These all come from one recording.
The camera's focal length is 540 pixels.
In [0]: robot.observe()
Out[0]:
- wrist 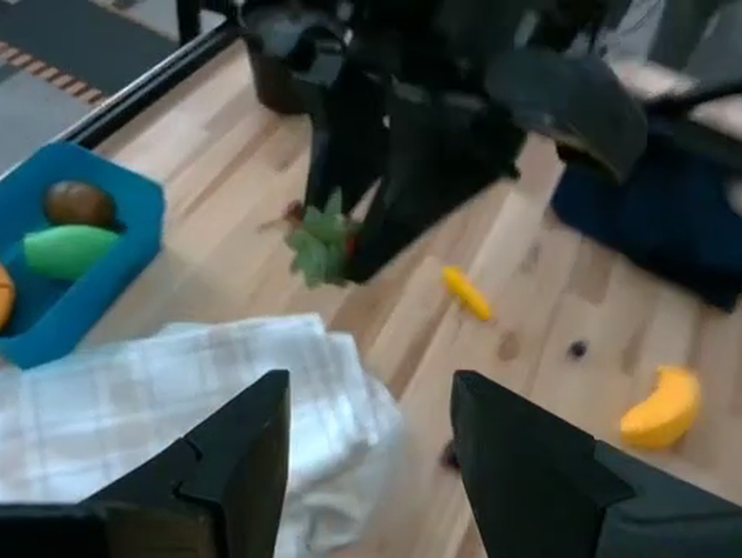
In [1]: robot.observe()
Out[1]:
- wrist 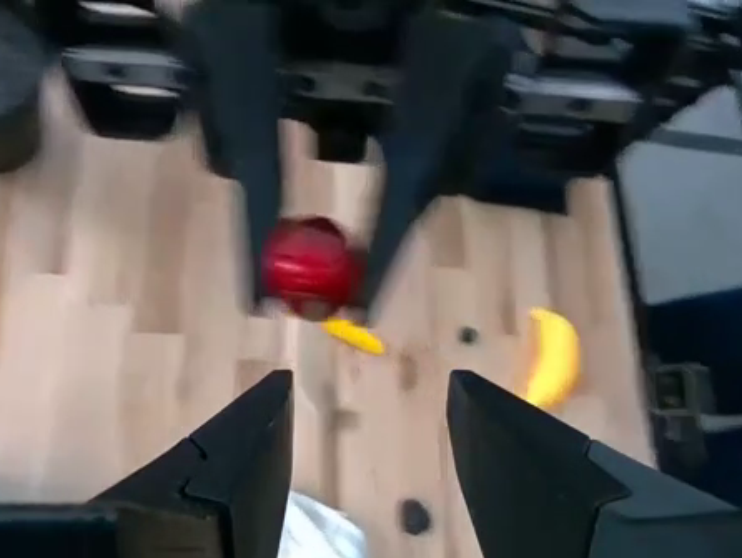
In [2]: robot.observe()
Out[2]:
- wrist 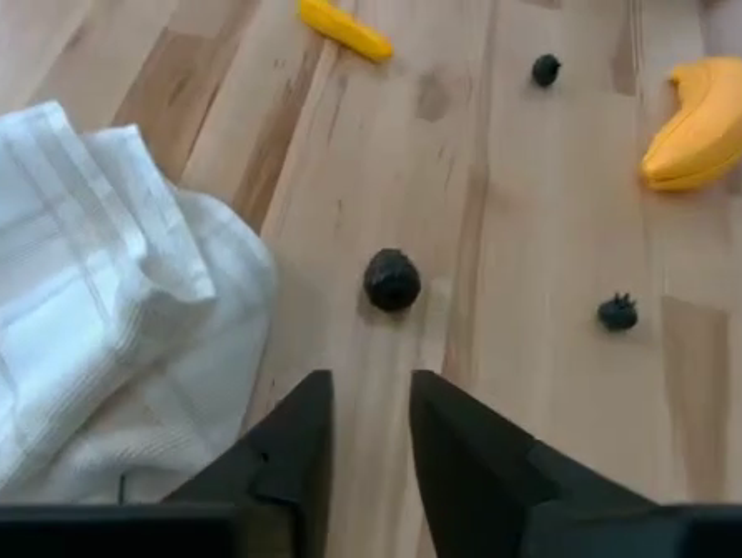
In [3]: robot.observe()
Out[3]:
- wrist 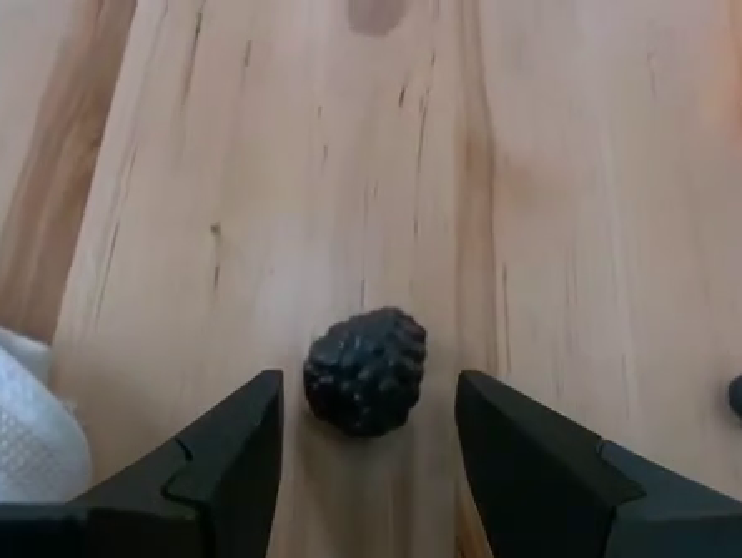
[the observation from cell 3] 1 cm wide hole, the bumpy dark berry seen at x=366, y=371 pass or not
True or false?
false
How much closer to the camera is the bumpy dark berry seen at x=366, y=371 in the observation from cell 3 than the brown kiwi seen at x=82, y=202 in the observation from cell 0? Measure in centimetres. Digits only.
37.1
